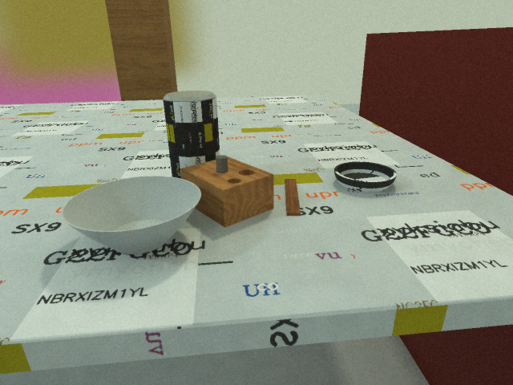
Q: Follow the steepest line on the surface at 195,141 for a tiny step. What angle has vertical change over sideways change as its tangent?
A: About 90 degrees
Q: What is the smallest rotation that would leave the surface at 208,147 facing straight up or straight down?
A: About 90 degrees
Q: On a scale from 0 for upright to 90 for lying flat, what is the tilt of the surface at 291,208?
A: About 89 degrees
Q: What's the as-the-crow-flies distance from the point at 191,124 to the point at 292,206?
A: About 0.155 m
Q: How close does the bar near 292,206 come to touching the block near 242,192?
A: About 0.015 m
